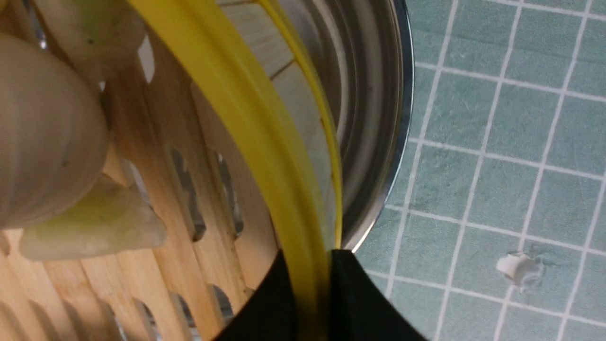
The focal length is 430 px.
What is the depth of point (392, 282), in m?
0.297
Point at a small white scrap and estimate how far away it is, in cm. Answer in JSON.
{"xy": [522, 269], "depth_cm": 28.4}
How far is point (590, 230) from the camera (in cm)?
27.6
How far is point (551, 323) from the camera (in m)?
0.286
